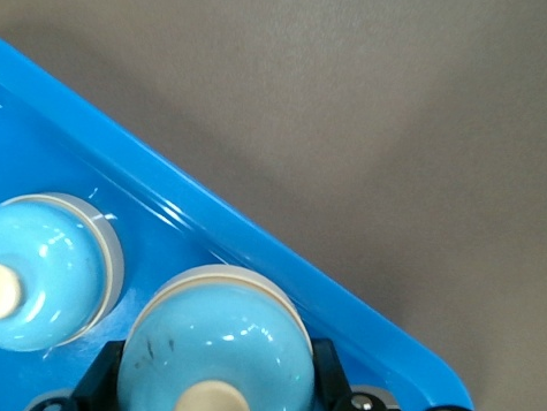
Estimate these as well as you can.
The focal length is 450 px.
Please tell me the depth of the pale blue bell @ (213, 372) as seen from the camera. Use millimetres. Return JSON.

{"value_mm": 113}

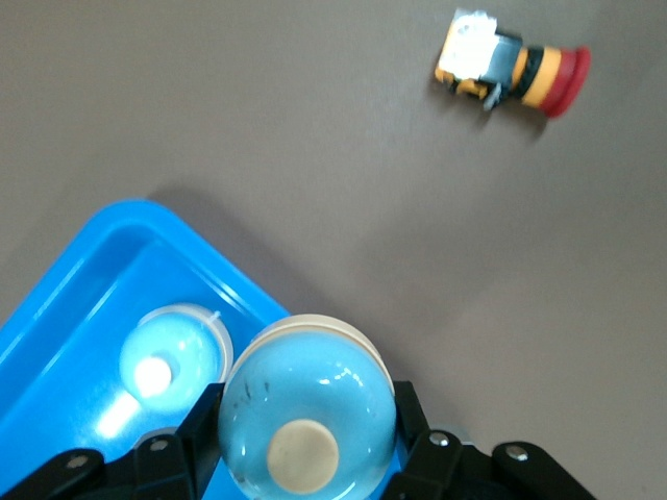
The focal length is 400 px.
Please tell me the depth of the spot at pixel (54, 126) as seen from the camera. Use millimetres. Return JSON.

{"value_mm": 259}

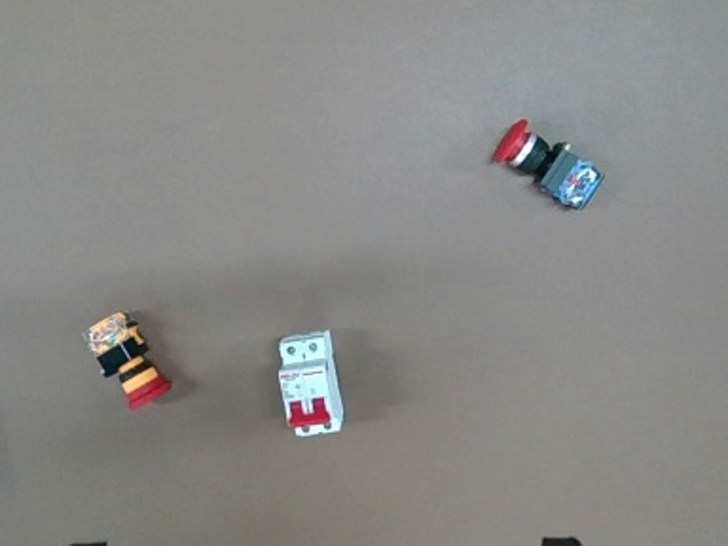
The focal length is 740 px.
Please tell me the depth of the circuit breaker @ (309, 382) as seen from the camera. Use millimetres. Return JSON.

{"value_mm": 549}

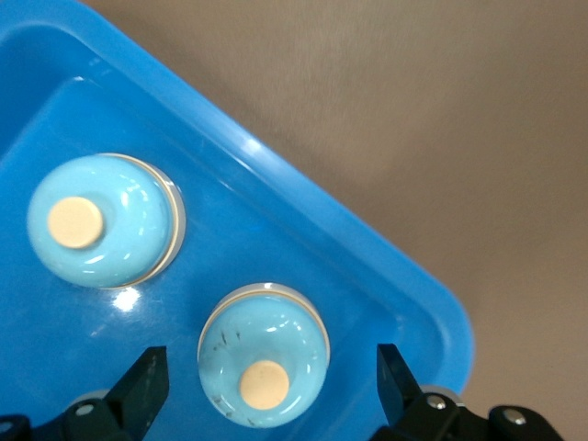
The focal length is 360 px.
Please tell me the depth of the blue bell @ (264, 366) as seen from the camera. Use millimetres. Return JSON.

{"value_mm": 145}

